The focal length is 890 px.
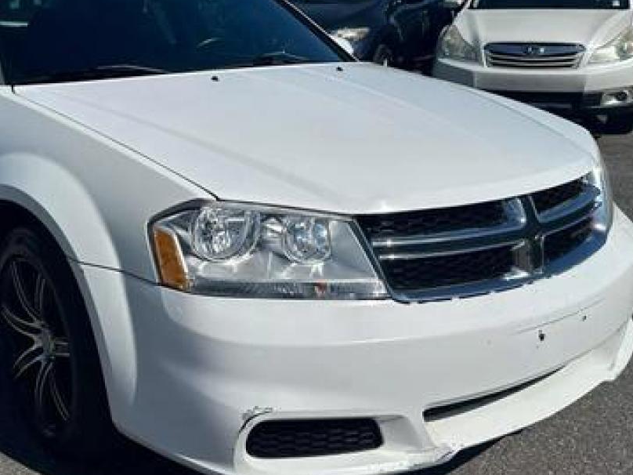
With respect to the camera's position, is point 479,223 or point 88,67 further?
point 88,67

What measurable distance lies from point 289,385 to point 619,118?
6840mm

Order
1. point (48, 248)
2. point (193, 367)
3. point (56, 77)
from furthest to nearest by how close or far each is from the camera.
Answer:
point (56, 77), point (48, 248), point (193, 367)

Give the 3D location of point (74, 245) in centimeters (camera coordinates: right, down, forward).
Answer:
(-67, 2, 241)

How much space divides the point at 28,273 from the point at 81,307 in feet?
1.32

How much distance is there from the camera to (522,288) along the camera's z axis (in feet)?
8.03

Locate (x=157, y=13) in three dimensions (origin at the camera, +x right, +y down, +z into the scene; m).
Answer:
(-0.66, -0.92, 3.64)

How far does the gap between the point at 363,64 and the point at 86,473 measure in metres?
2.17

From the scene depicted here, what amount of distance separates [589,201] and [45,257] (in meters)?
1.67

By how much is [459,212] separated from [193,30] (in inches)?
69.5

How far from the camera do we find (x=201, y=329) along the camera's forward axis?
7.06ft

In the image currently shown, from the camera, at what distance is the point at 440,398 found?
232 centimetres

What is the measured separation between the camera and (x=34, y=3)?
337 cm

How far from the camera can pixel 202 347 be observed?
2161 mm

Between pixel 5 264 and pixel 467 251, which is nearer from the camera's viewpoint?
pixel 467 251

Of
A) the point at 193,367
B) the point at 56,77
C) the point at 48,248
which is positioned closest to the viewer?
the point at 193,367

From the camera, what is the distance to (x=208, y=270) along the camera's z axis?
7.24 feet

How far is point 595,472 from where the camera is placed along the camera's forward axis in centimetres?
296

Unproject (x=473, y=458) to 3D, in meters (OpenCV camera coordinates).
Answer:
(0.51, 0.73, 3.00)

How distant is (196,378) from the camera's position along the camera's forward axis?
218cm

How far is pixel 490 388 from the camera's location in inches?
94.5

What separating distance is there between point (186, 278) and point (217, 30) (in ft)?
6.11
